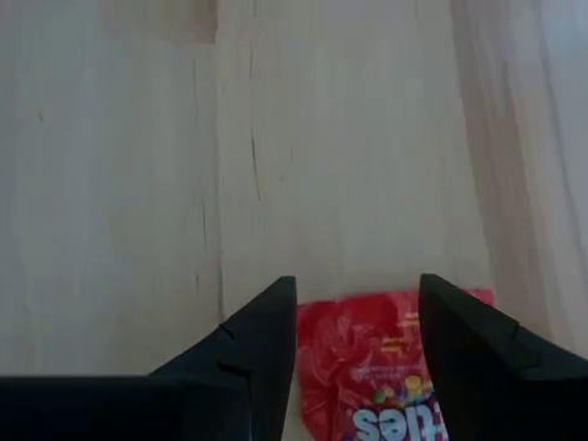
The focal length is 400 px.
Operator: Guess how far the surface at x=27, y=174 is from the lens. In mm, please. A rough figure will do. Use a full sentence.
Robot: Seen from the camera, the surface at x=27, y=174 lies at a depth of 145 mm.
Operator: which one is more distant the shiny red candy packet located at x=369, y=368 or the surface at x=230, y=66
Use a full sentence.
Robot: Of the two, the shiny red candy packet located at x=369, y=368 and the surface at x=230, y=66, the farther is the surface at x=230, y=66.
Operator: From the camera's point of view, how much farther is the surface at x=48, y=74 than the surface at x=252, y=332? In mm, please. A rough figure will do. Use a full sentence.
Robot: The distance from the camera to the surface at x=48, y=74 minus the distance to the surface at x=252, y=332 comes out to 80 mm.
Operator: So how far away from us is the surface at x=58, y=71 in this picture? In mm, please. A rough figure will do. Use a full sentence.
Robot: The surface at x=58, y=71 is at a depth of 153 mm.
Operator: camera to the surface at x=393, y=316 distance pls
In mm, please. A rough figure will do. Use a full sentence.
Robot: The distance from the camera to the surface at x=393, y=316 is 142 mm.
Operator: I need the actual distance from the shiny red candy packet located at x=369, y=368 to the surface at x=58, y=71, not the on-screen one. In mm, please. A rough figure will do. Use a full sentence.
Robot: The vector from the shiny red candy packet located at x=369, y=368 to the surface at x=58, y=71 has a length of 157 mm.
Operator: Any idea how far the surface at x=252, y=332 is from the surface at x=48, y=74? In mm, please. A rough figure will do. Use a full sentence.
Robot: A straight line from the surface at x=252, y=332 to the surface at x=48, y=74 would be 138 mm long.
